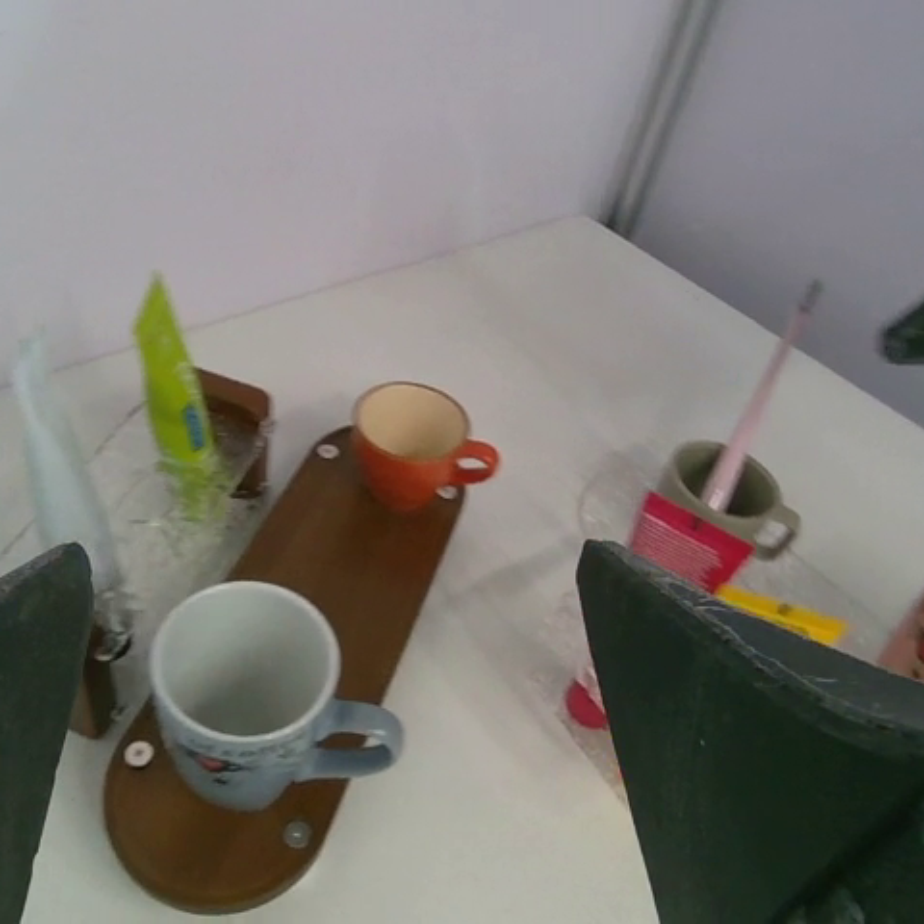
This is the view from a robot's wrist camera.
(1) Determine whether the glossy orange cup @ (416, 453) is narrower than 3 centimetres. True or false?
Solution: false
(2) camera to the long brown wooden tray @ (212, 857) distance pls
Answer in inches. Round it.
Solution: 13
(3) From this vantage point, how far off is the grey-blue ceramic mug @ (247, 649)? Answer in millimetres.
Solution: 333
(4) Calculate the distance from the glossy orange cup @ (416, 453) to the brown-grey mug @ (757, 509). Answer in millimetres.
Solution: 213
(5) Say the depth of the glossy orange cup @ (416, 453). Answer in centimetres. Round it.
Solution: 47
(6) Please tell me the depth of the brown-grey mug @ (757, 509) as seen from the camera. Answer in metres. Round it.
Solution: 0.50
